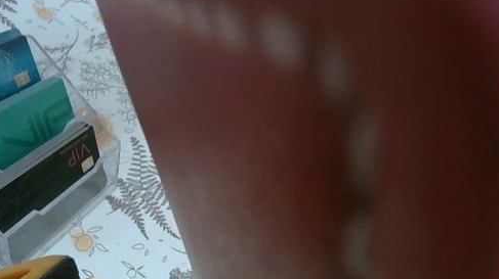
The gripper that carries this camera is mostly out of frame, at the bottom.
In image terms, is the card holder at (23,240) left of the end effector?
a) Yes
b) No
a)
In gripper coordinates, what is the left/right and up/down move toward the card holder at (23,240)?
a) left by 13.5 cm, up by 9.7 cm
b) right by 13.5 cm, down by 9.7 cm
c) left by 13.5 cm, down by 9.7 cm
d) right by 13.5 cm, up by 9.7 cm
c)
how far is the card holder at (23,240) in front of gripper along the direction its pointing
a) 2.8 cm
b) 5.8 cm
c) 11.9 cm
c)
